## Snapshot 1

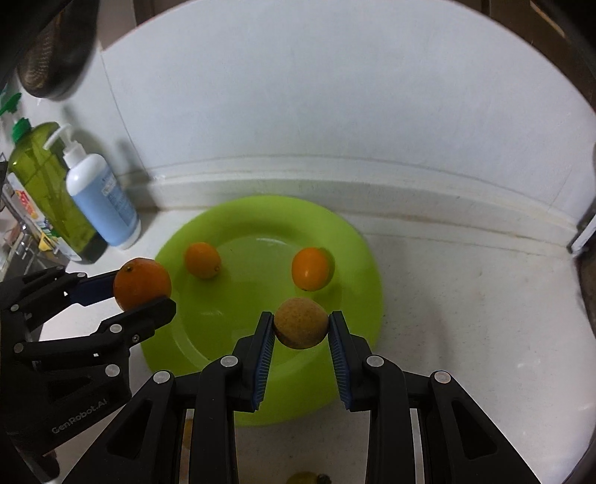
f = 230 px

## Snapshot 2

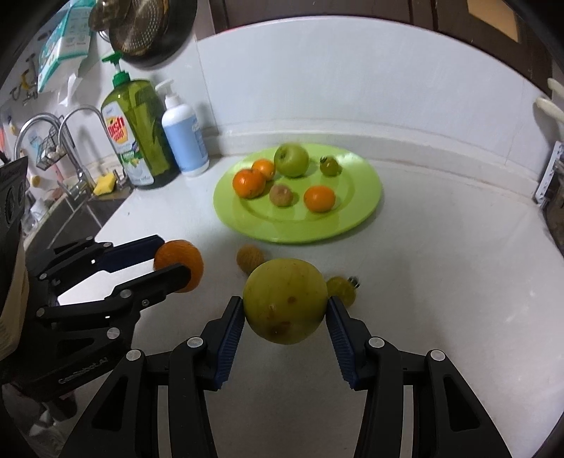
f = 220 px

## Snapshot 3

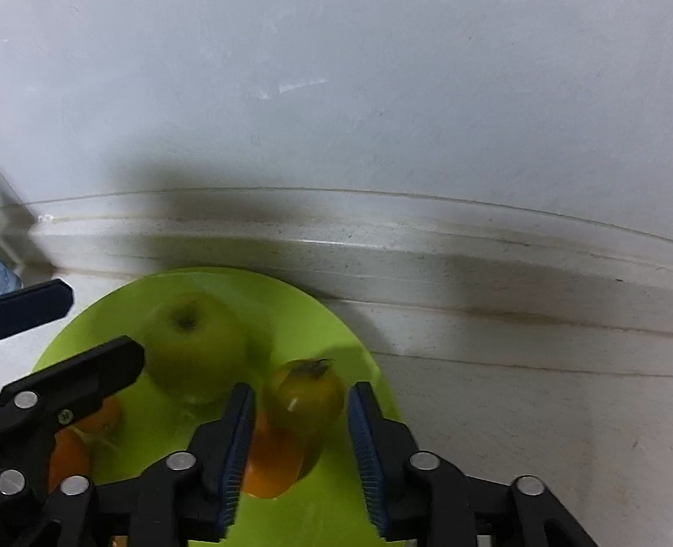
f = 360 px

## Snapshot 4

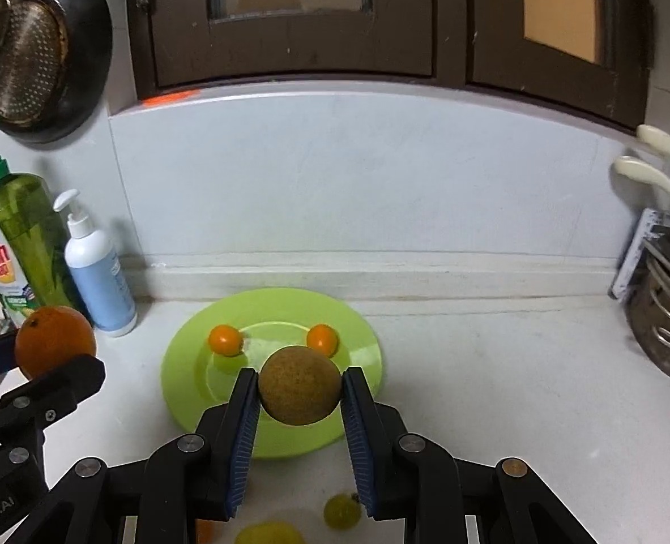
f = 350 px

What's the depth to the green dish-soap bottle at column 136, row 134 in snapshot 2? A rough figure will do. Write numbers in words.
Eleven inches.
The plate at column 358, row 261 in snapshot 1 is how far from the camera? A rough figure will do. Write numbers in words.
Eight inches.
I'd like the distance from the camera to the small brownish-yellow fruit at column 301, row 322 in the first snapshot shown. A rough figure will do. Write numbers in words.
Four inches.
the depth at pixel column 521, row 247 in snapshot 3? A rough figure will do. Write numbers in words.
Six inches.
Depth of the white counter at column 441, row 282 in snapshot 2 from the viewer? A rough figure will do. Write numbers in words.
Seven inches.
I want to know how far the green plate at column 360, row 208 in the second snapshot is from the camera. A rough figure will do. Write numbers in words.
Nine inches.
